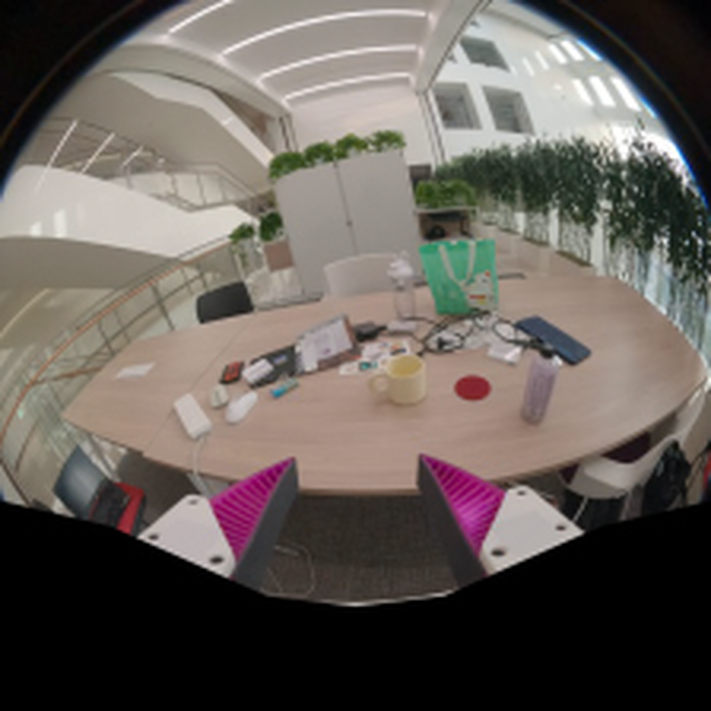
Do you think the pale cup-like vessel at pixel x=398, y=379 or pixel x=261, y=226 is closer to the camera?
The pale cup-like vessel at pixel x=398, y=379
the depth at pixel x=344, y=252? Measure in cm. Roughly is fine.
Around 323 cm
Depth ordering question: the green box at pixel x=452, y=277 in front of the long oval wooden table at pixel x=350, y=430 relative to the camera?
No
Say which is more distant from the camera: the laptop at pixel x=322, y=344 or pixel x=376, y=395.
The laptop at pixel x=322, y=344
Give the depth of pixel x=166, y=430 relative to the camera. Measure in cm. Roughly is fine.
Around 71 cm
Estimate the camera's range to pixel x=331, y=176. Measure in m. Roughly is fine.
Around 2.74 m
